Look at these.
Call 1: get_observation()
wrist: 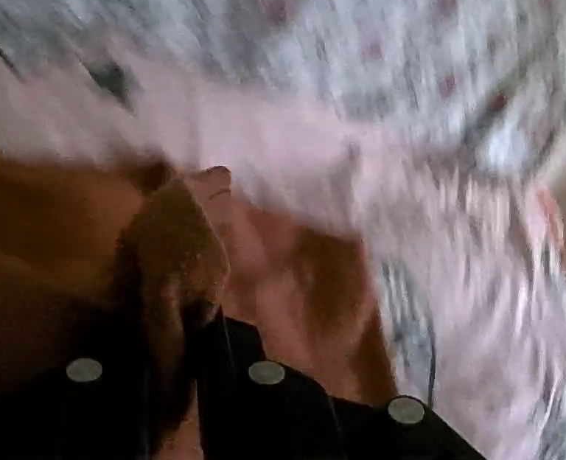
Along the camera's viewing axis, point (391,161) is 498mm out.
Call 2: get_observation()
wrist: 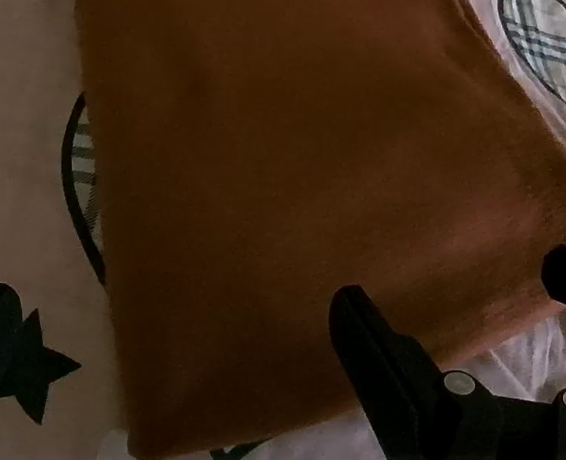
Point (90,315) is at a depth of 172mm.
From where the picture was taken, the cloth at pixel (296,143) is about 181mm away.
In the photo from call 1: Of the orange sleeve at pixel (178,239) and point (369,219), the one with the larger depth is point (369,219).
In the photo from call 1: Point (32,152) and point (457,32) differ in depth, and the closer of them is point (32,152).
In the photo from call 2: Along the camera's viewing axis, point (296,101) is 188mm out.
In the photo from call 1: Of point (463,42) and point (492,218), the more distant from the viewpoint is point (492,218).
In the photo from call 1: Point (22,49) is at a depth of 244mm.
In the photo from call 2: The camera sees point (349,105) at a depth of 194mm.
